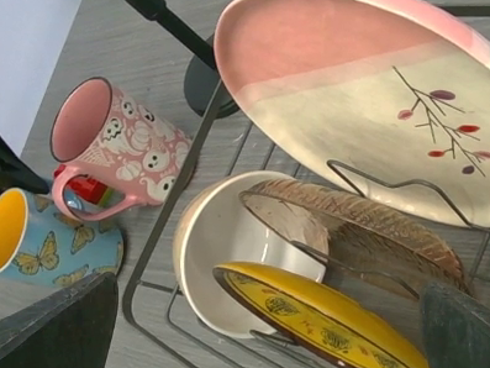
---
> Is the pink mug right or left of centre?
left
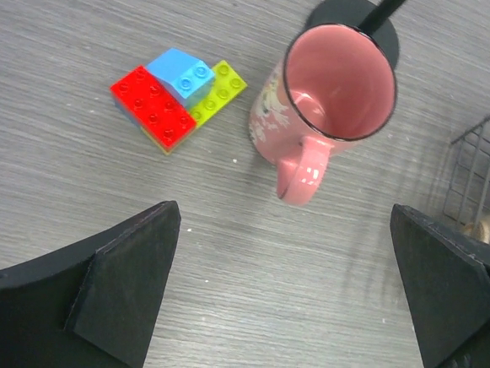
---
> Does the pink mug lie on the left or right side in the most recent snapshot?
right
